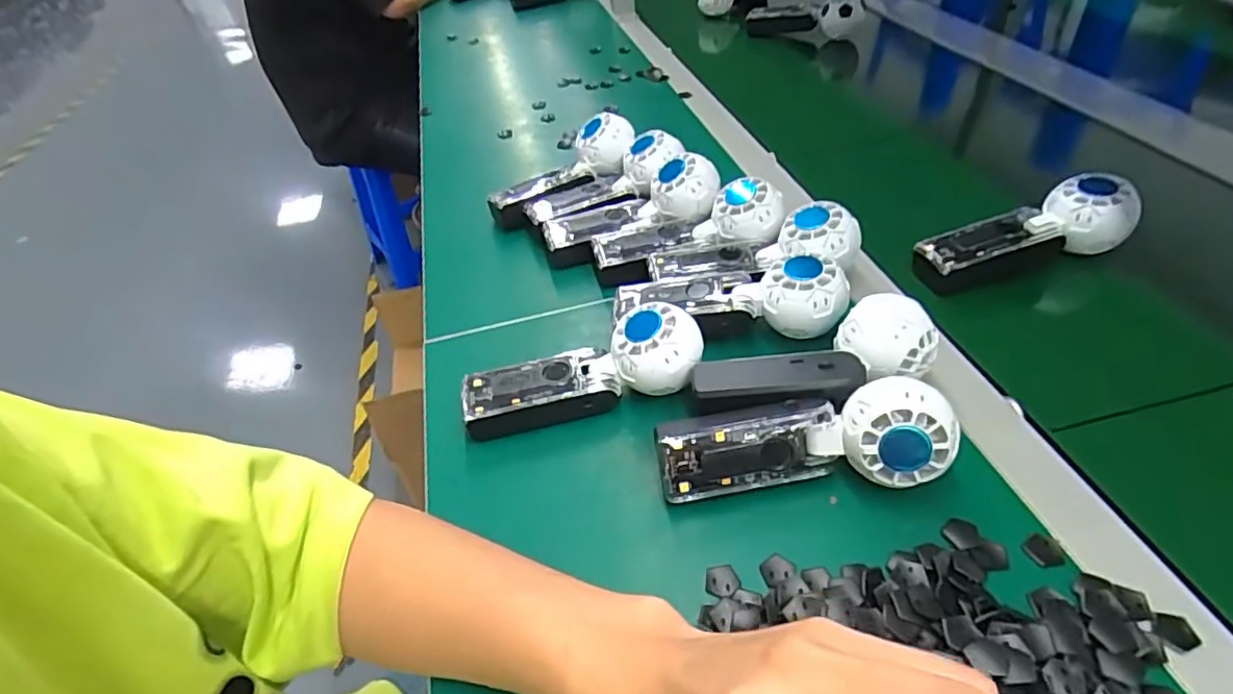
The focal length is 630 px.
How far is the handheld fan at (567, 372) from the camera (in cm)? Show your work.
Edges: (462, 405), (702, 337)
Physical size ≈ 17.7 cm
Apparent size = √((702 − 462)² + (405 − 337)²) = 249 px
Distance from the camera = focal length × physical size / apparent size = 630 × 17.7 / 249 = 44.8 cm
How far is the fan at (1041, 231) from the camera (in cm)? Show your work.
Edges: (911, 261), (1141, 200)
Physical size ≈ 19.2 cm
Apparent size = √((1141 − 911)² + (261 − 200)²) = 238 px
Distance from the camera = focal length × physical size / apparent size = 630 × 19.2 / 238 = 50.8 cm
